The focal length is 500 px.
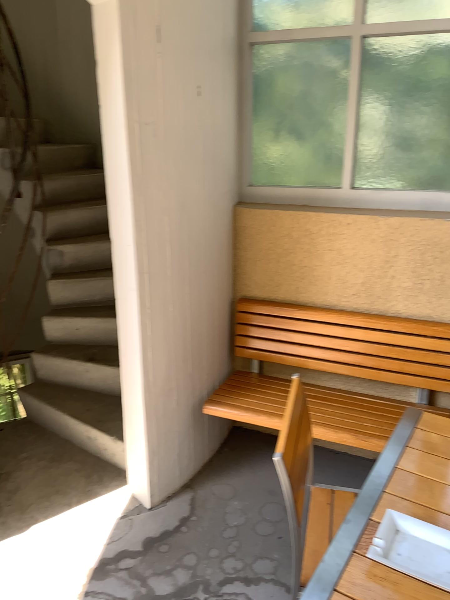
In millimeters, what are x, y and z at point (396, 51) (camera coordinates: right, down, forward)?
(746, -1049, 2166)

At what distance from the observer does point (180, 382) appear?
2.24 metres

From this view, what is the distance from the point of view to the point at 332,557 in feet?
3.57

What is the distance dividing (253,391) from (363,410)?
1.68 ft

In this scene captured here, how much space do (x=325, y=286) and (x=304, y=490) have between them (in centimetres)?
106

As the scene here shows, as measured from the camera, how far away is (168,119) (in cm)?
187

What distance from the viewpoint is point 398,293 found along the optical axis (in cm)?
229

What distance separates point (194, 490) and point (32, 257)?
111 inches

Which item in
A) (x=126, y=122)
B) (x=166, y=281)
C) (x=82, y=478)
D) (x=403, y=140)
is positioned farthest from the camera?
(x=82, y=478)

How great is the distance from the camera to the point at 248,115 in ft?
7.94

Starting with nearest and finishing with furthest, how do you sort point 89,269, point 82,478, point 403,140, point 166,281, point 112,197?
point 112,197 < point 166,281 < point 403,140 < point 82,478 < point 89,269

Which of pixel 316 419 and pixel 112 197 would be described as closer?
pixel 112 197

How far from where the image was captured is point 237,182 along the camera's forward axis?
8.10ft

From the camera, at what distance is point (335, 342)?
2389mm

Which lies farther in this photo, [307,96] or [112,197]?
[307,96]

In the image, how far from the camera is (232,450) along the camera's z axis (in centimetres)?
260

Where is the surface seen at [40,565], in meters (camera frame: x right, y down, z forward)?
(-0.71, 1.05, 1.93)

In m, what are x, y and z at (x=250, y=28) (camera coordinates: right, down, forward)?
(0.12, -1.22, 2.30)

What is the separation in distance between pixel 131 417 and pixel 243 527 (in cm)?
66

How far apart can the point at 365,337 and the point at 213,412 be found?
2.58 ft

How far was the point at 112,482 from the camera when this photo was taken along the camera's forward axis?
7.77 feet

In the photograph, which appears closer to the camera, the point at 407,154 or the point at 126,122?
the point at 126,122

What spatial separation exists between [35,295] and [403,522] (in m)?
3.94
